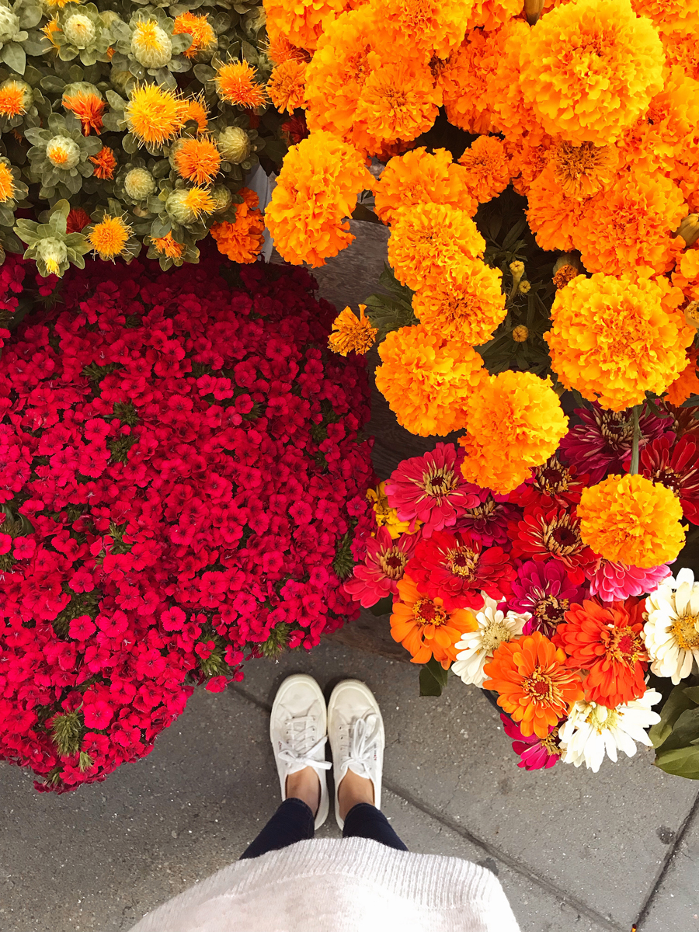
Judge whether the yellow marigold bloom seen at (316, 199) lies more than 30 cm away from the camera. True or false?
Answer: true
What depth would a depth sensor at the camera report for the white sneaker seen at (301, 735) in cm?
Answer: 115.2 cm
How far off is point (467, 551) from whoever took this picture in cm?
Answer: 73.8 cm
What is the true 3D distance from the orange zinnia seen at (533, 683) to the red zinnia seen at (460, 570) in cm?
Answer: 11.7 cm
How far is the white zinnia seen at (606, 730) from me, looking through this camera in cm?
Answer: 69.0 cm
